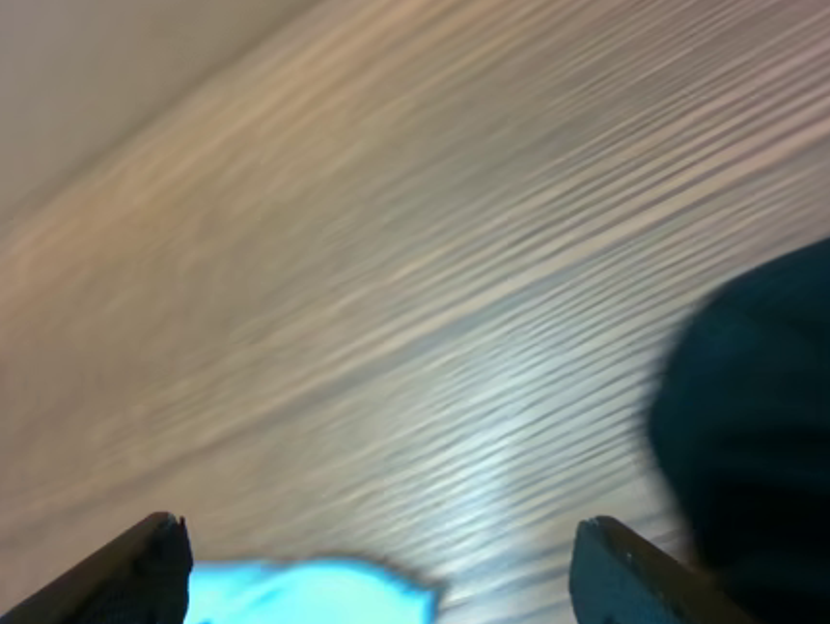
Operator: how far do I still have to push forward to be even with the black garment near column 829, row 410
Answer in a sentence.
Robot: The approach depth from the fingertips to the black garment near column 829, row 410 is about 0.090 m.
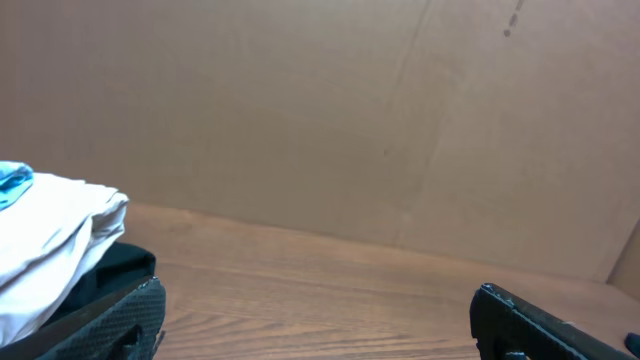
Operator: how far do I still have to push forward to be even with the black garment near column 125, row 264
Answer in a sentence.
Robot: The approach depth from the fingertips to the black garment near column 125, row 264 is about 0.214 m.
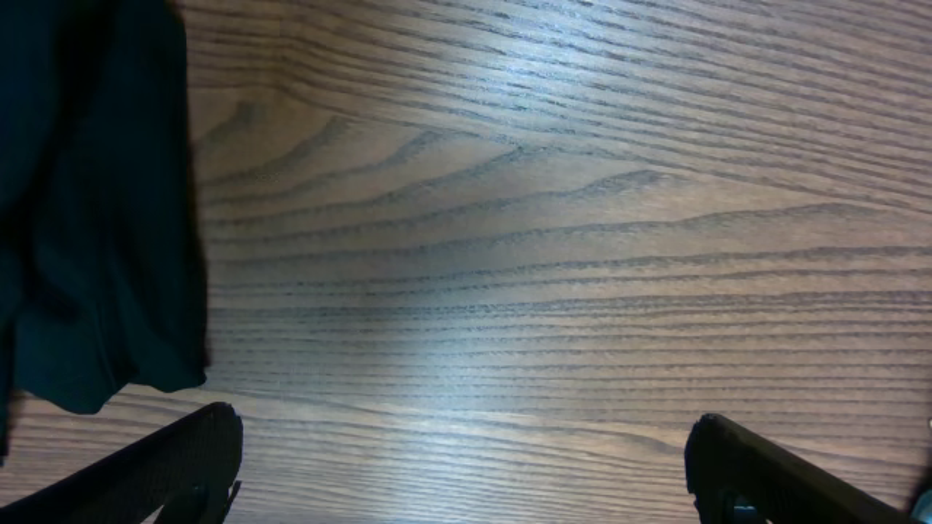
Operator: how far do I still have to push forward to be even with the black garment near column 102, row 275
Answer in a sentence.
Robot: The approach depth from the fingertips to the black garment near column 102, row 275 is about 0.063 m.
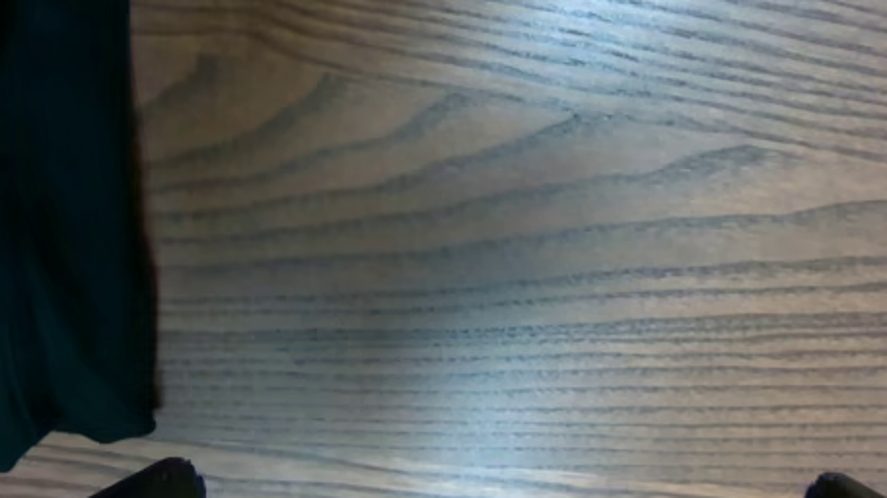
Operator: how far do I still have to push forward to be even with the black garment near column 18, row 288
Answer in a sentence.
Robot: The approach depth from the fingertips to the black garment near column 18, row 288 is about 0.062 m.
